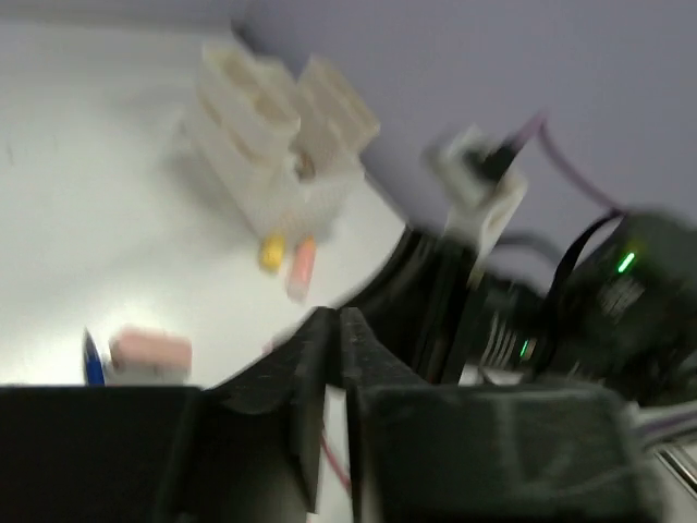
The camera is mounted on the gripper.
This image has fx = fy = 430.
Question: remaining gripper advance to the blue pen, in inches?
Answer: approximately 2.5 in

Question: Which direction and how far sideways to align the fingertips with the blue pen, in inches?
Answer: left 7.5 in

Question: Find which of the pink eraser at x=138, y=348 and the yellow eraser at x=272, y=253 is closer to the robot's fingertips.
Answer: the pink eraser

